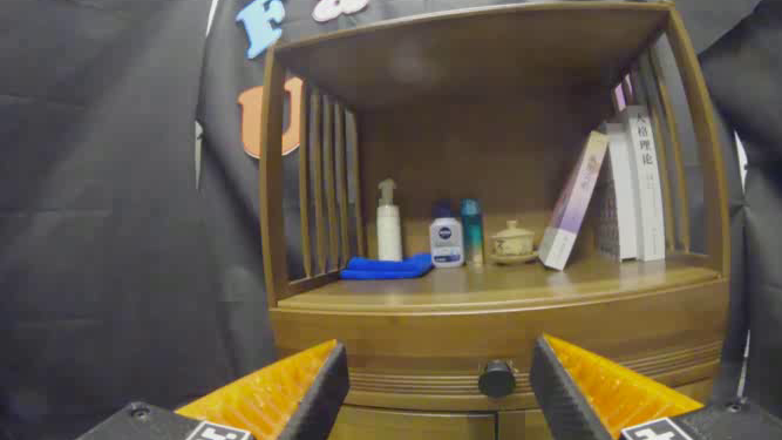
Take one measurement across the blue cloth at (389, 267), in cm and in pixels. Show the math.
Real size ≈ 15.4 cm
Edge pixels: (342, 270), (431, 265)
Apparent size = √((431 − 342)² + (270 − 265)²) = 89 px
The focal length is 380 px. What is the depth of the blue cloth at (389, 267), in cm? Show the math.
Depth = focal length × real size / apparent size = 380 × 15.4 / 89 = 65.8 cm
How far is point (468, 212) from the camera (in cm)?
72.8
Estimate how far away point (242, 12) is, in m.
1.272
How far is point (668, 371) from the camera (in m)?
0.327
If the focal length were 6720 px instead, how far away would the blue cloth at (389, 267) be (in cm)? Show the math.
Depth = focal length × real size / apparent size = 6720 × 15.4 / 89 = 1162.8 cm
